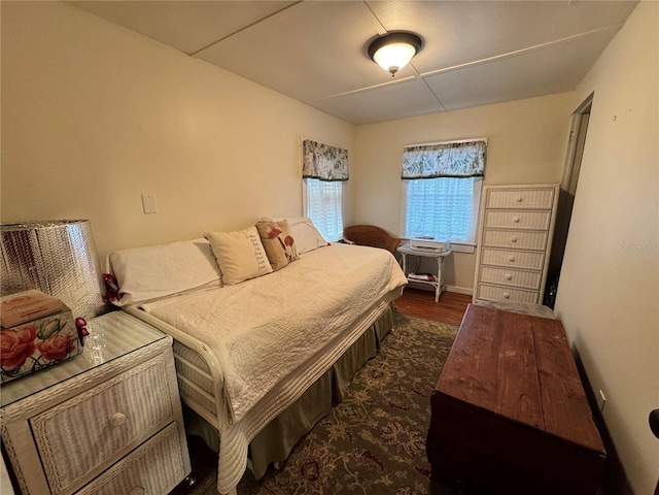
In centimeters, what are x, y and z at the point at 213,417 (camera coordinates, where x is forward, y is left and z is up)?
(110, 47, -69)

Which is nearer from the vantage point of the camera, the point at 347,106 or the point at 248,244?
the point at 248,244

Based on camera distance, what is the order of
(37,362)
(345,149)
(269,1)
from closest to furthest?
(37,362)
(269,1)
(345,149)

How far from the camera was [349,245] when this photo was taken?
2953 mm

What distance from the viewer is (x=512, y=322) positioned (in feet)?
5.69

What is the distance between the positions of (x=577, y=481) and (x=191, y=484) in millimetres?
1571

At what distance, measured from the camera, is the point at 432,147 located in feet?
11.1

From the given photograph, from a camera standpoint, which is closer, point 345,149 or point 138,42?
point 138,42

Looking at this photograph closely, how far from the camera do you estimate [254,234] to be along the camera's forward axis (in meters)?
2.14

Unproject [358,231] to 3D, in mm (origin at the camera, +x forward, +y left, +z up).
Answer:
(3980, -435, 237)

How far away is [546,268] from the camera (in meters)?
2.61

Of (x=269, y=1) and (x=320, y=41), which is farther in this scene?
(x=320, y=41)

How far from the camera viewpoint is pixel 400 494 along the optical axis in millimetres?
1213

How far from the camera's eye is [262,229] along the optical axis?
2289mm

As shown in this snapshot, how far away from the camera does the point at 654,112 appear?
112 centimetres

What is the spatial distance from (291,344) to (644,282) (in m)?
1.46

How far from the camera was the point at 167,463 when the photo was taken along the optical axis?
1163 millimetres

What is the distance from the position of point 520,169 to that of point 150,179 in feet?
11.7

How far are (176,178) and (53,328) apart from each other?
4.12 feet

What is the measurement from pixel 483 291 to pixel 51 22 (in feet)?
12.6

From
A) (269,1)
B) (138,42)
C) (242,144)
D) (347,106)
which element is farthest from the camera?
(347,106)

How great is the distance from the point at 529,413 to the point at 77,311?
198 centimetres

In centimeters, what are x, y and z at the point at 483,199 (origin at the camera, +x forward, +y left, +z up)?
(283, -162, 51)
